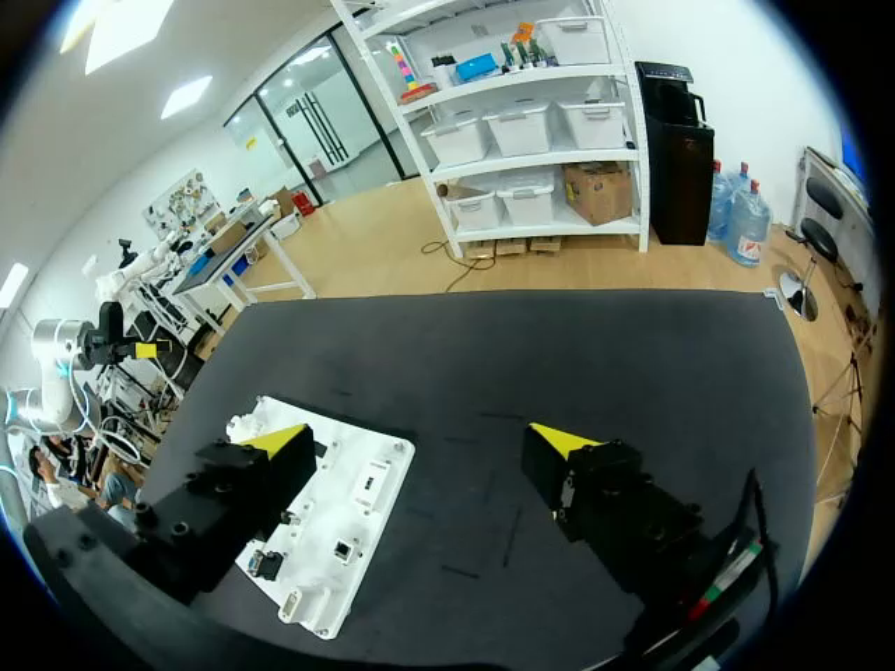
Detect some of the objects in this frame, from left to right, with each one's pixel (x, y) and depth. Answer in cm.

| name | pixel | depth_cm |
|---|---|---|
| cardboard box | [235, 232] | 158.0 |
| cardboard box | [283, 197] | 318.1 |
| white plastic panel | [329, 543] | 23.4 |
| white storage bin | [459, 137] | 121.1 |
| white storage bin | [474, 211] | 148.4 |
| cardboard box | [508, 246] | 156.1 |
| white storage bin | [520, 127] | 101.9 |
| white storage bin | [526, 196] | 130.5 |
| cardboard box | [540, 243] | 146.4 |
| white metal shelf | [562, 151] | 102.6 |
| white metal shelf | [567, 221] | 134.1 |
| white storage bin | [595, 123] | 85.5 |
| cardboard box | [599, 192] | 110.9 |

